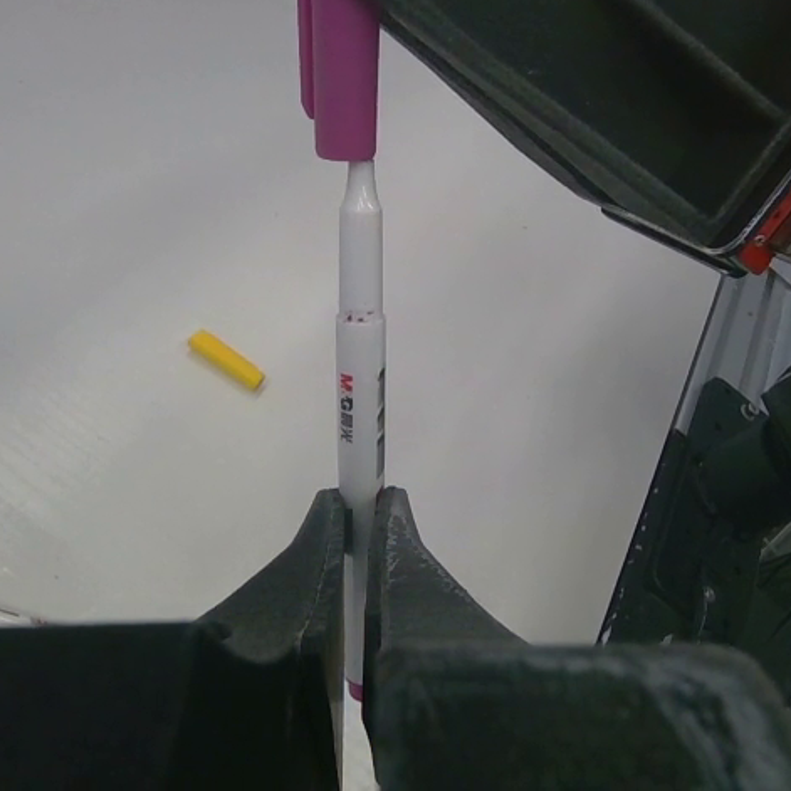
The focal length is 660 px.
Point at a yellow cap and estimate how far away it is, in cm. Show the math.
Pixel: (204, 345)
Endpoints: (193, 336), (261, 382)
Apparent size = sqrt((261 - 193)^2 + (382 - 336)^2) = 82 px
Real size ≈ 4.2 cm
Distance = focal length * real size / apparent size = 660 * 4.2 / 82 = 33.8 cm
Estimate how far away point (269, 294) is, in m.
0.378
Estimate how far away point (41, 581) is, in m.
0.261
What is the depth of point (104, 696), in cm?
3.2
